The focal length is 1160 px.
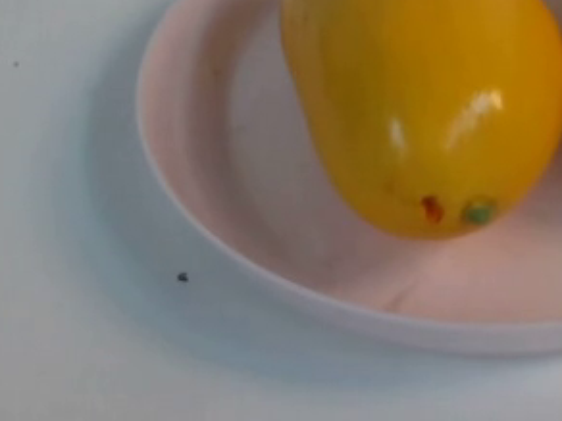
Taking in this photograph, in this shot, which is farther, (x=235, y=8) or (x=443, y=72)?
(x=235, y=8)

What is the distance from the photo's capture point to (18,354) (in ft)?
0.903

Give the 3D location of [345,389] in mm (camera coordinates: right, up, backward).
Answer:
(14, -39, -255)

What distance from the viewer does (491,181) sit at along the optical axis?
0.237m

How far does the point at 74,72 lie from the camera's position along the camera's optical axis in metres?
0.348

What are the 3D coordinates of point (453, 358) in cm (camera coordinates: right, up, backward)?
(3.8, -3.3, -25.6)

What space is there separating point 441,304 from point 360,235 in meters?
0.029

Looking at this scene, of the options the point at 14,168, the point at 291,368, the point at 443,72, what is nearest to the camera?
the point at 443,72

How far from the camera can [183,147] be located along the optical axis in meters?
0.302

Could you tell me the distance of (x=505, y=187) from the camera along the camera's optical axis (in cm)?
23.9

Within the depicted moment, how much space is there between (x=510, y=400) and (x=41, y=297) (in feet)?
0.375

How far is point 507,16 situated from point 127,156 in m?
0.119

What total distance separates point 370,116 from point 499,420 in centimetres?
6.9

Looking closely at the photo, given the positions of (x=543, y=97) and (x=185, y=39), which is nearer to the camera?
(x=543, y=97)

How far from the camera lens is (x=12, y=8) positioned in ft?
1.232

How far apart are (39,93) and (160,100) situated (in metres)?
0.052

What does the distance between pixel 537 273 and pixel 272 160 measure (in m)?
0.077

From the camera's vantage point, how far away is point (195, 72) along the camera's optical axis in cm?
32.3

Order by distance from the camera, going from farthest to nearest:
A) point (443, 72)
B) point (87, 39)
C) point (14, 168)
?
point (87, 39) → point (14, 168) → point (443, 72)

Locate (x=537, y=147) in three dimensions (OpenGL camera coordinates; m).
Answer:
(0.054, 0.013, -0.242)

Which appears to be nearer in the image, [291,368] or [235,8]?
[291,368]

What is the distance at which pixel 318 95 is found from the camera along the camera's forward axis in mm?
255

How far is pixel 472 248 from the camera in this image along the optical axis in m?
0.276
